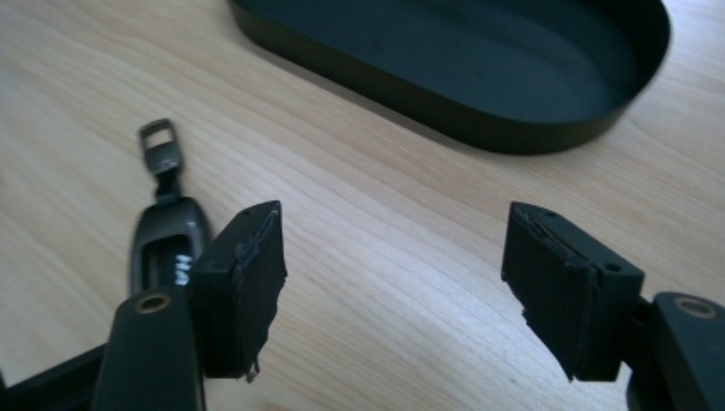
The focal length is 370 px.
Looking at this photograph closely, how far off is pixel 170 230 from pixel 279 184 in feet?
0.198

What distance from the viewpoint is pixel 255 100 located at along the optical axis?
237 millimetres

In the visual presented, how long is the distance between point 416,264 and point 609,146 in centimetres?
12.9

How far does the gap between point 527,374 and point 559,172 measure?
0.106m

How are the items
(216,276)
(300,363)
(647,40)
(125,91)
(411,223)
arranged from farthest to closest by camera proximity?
(125,91), (647,40), (411,223), (300,363), (216,276)

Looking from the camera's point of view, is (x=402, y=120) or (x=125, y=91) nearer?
(x=402, y=120)

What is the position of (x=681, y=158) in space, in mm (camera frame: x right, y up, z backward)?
(173, 25, -200)

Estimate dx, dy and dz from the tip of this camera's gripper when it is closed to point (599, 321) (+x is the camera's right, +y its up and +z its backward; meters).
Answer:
(0.035, -0.015, 0.045)

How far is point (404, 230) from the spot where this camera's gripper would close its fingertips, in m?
0.081

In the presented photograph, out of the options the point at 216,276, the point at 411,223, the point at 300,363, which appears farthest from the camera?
the point at 411,223

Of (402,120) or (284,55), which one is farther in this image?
(284,55)

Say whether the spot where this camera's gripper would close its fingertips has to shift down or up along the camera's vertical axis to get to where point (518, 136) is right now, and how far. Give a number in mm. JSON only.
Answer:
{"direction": "up", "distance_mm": 42}

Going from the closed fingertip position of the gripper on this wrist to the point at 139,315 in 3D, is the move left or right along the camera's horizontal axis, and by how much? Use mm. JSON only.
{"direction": "left", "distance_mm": 47}

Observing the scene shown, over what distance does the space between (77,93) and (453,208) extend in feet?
0.849

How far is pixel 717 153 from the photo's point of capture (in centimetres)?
20.0

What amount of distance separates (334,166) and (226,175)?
2.45 inches

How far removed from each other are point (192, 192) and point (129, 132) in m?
0.067

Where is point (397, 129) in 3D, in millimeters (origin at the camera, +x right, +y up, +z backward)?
(21, 45, -220)

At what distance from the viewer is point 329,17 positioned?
0.871 feet

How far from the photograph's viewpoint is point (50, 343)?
178 mm

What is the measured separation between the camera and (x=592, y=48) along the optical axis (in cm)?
23.7

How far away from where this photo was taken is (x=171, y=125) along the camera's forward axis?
22.8cm

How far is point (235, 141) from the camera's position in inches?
8.80

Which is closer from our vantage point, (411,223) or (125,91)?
(411,223)

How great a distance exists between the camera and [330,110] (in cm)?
22.9

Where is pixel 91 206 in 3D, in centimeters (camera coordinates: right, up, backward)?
(-15.4, -0.1, -21.0)

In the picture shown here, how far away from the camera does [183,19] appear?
276mm
